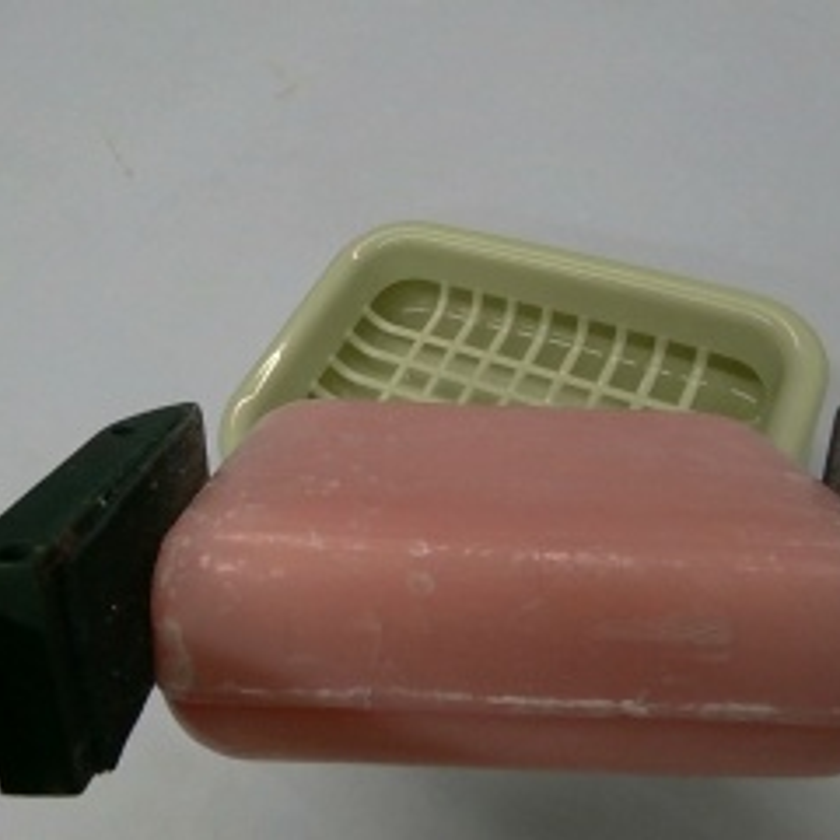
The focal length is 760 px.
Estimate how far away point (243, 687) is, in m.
0.069
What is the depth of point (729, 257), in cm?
21.4
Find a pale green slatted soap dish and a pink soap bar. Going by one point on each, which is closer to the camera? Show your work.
Pale green slatted soap dish: at (449, 316), depth ~ 20.2 cm
Pink soap bar: at (495, 586), depth ~ 6.8 cm
Compare the depths: 6.8 < 20.2
Answer: pink soap bar
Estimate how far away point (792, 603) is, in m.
0.069
